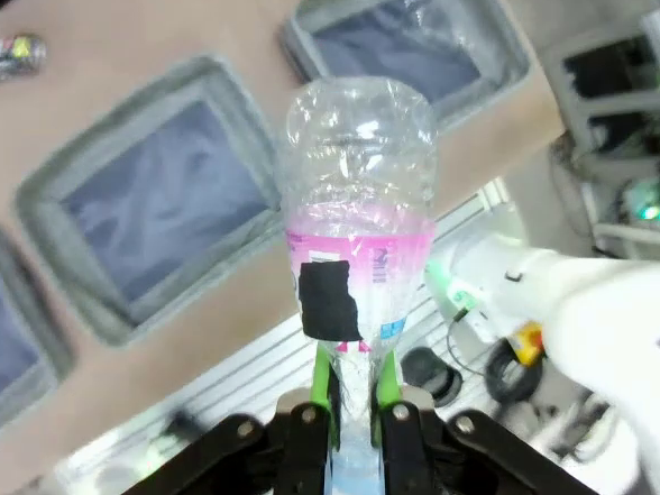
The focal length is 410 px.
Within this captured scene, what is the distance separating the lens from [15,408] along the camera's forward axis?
419 millimetres

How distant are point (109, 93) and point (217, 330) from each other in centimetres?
33.2

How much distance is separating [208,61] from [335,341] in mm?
383

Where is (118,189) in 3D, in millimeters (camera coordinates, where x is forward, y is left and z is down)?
(443, 254, -72)

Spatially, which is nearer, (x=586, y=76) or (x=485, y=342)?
(x=485, y=342)

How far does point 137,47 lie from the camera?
0.43m

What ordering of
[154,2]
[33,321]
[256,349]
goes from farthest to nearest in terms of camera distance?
[256,349] > [154,2] > [33,321]

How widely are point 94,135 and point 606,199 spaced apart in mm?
2140

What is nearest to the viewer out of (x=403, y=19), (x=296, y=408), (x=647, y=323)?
(x=296, y=408)

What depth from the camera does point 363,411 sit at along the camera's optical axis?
119 mm

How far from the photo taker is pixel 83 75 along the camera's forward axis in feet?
1.37

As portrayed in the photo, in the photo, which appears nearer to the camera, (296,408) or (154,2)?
(296,408)

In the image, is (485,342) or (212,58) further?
(485,342)

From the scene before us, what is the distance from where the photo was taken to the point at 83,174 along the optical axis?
0.43m

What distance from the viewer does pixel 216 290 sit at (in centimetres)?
49.4

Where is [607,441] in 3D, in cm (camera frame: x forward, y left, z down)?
(78.5, -71.4, 49.1)

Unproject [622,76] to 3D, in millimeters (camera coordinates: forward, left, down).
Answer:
(1405, -1334, -794)

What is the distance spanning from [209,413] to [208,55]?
57.1 cm

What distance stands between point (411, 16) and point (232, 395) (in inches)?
26.24

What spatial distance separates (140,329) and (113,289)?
8.4 cm

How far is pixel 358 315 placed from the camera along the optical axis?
11.2cm

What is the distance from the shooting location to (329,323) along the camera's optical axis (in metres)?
0.11

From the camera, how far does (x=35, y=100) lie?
403 millimetres
